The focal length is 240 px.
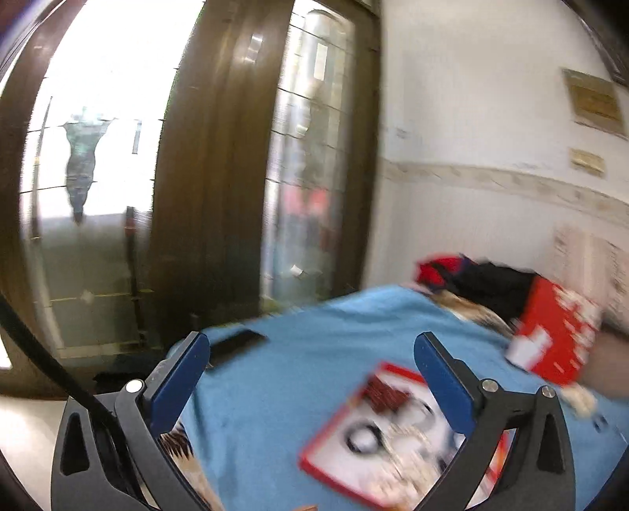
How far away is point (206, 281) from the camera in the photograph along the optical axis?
0.780m

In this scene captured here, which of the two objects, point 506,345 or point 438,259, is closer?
point 506,345

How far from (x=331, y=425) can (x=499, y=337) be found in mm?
561

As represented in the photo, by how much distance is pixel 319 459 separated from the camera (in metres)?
0.228

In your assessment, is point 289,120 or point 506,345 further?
point 289,120

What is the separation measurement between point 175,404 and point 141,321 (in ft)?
2.703

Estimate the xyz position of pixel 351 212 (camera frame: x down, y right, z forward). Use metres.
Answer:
(-0.239, 0.177, 1.101)

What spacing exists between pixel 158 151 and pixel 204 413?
698 mm

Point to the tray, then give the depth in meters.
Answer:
(315,458), 0.228 meters

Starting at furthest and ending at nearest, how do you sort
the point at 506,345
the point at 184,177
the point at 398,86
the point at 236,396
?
the point at 398,86 > the point at 184,177 > the point at 506,345 > the point at 236,396

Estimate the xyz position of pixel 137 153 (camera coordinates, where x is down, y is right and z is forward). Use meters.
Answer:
(-0.332, -0.531, 0.534)

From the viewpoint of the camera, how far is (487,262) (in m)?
0.734

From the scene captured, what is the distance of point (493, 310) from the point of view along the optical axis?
23.67 inches

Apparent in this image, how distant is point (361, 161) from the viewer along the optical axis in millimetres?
1044

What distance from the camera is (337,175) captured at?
990 millimetres

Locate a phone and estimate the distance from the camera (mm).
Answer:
(236, 346), 443 mm

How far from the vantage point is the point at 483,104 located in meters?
0.701

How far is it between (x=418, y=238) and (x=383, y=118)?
65.0 cm

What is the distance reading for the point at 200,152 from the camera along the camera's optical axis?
646 millimetres
